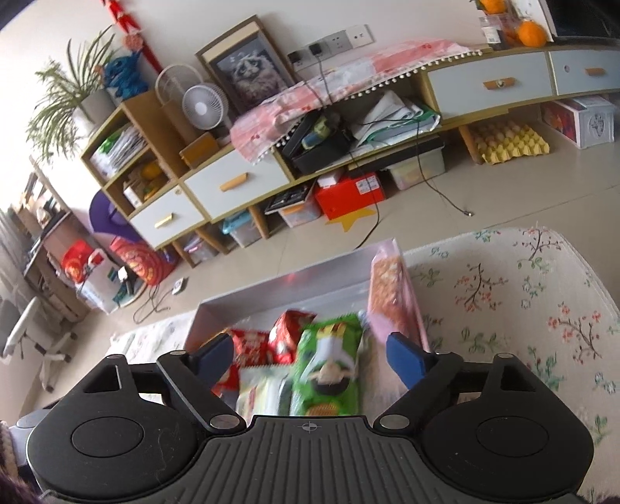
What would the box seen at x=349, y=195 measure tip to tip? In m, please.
Approximately 0.224 metres.
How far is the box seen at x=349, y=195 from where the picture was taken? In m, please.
Estimated at 0.964 metres.
